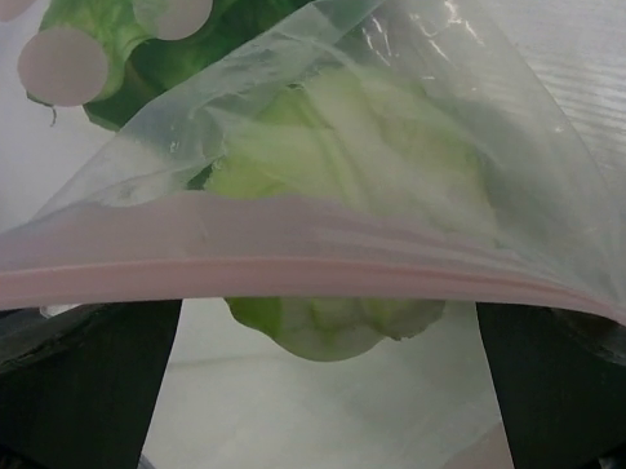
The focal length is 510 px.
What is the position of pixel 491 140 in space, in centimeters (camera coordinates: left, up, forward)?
(-6.5, 3.4, 18.0)

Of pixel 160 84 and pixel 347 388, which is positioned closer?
pixel 160 84

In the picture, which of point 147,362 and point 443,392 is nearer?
point 147,362

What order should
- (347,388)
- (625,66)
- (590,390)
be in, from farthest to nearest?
1. (347,388)
2. (625,66)
3. (590,390)

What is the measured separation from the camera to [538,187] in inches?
6.85

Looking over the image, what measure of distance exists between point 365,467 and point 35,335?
186 mm

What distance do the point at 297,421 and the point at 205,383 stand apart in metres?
0.08

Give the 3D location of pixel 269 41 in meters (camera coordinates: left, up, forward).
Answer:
(0.015, 0.067, 0.177)

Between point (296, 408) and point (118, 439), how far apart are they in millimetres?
169

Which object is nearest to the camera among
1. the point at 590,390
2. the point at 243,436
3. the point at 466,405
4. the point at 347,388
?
the point at 590,390

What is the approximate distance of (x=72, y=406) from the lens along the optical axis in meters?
0.09

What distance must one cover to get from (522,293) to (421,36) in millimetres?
116

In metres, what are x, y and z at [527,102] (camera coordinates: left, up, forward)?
(-0.077, 0.047, 0.176)

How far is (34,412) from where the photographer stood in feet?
0.27

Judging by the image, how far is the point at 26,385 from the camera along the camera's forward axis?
0.08m

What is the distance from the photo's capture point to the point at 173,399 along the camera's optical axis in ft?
1.15

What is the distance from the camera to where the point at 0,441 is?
76mm

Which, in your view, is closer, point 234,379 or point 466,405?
point 466,405

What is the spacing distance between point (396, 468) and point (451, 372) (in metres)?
0.06

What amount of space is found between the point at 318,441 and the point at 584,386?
20.1cm

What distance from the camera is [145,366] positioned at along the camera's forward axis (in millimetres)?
127

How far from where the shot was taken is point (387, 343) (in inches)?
9.00

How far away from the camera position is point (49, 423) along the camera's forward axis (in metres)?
0.09
